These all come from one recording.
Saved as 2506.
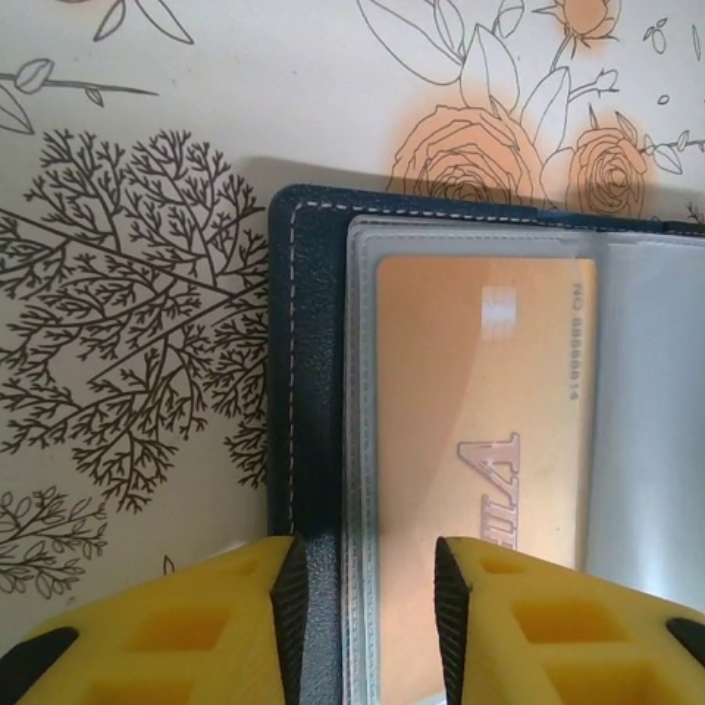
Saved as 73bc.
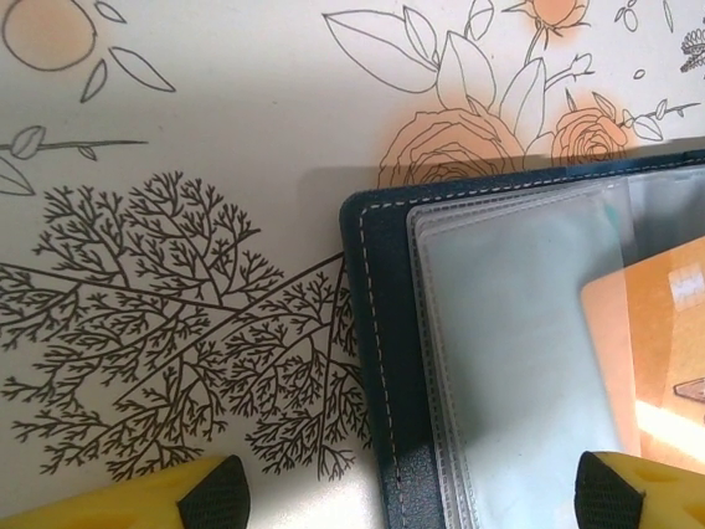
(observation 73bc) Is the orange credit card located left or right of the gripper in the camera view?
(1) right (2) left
1

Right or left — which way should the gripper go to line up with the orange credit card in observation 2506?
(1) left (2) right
2

